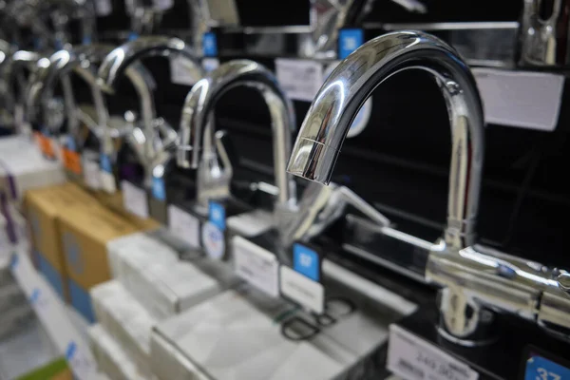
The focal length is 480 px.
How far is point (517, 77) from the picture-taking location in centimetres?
47

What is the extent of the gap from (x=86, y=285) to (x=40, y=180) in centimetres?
43

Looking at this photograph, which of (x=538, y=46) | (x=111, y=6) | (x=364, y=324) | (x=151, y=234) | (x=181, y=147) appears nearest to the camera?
(x=538, y=46)

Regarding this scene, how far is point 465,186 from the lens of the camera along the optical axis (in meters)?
0.46

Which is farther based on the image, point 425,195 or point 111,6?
point 111,6

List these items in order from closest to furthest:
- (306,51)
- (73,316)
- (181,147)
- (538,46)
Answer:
(538,46) → (181,147) → (306,51) → (73,316)

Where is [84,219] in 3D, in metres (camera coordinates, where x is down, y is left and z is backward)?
(0.07, 0.46, -1.10)

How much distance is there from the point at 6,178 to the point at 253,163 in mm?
793

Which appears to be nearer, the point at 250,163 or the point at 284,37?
the point at 284,37

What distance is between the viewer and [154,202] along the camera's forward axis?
92 centimetres

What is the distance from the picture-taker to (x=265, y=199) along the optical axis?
90cm

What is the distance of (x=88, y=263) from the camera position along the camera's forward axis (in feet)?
3.47

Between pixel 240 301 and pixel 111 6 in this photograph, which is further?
pixel 111 6

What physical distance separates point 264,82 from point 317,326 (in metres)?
0.33

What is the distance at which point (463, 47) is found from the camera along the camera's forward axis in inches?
23.0

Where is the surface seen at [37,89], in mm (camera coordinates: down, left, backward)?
(-175, 432, -847)

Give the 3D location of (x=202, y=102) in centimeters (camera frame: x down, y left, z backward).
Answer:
(-10, 9, -55)

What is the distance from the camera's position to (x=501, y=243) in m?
0.64

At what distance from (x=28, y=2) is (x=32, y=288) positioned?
838 millimetres

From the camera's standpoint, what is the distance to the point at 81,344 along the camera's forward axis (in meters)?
1.14

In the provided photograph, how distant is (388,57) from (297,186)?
44cm

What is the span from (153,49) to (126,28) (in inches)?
30.6

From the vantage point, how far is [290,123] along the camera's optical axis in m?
0.64
